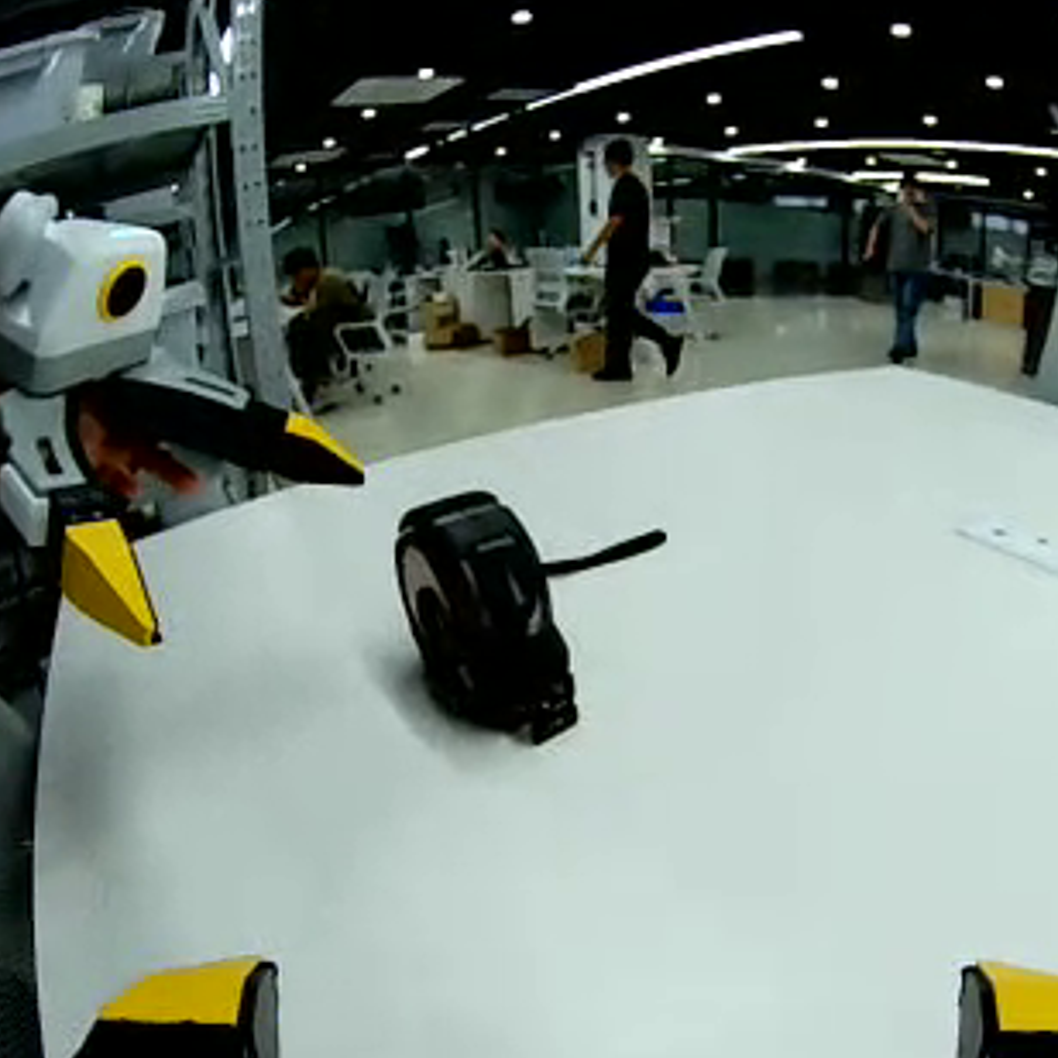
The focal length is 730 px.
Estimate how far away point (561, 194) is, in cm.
540.3
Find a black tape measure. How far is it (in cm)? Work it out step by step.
Pixel: (468, 565)
Edges: (489, 726), (530, 539)
Apparent size = √((530 - 489)² + (726 - 539)²) = 191 px
Real size ≈ 8.0 cm
Distance = focal length × real size / apparent size = 730 × 8.0 / 191 = 30.6 cm
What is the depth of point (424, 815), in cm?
25.8
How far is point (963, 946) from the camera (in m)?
0.197
